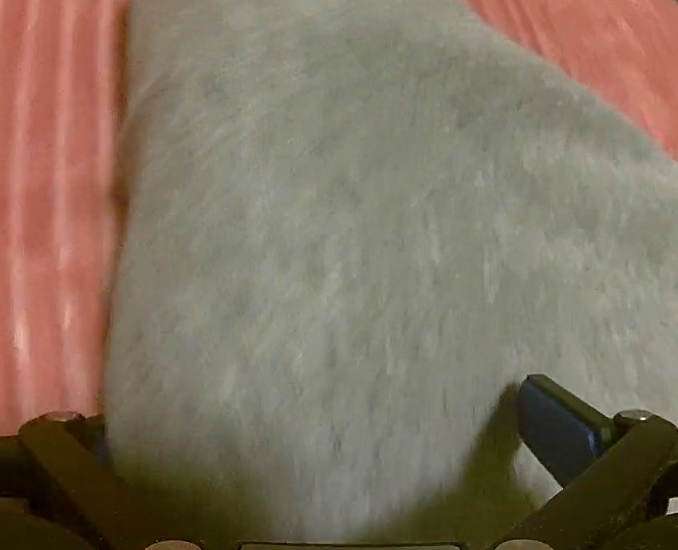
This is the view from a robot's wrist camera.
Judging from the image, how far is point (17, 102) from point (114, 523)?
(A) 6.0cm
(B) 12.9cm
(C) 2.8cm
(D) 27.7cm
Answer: B
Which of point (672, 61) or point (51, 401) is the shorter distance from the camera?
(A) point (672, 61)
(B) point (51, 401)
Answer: B
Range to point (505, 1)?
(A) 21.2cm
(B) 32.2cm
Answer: B
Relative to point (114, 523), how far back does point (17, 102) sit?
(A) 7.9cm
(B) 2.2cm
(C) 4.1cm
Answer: A
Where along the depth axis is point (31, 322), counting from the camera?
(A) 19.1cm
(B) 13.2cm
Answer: B
